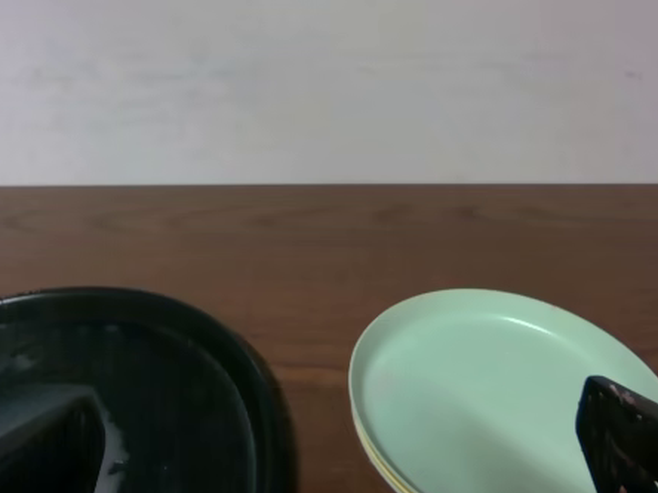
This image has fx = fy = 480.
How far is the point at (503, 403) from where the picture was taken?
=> 30.2 centimeters
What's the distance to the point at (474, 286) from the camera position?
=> 42.1 centimeters
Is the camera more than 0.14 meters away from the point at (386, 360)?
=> Yep
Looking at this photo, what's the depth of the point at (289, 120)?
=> 58.0 centimeters
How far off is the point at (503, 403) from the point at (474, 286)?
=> 13.6 centimeters
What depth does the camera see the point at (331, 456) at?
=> 27.8 centimeters
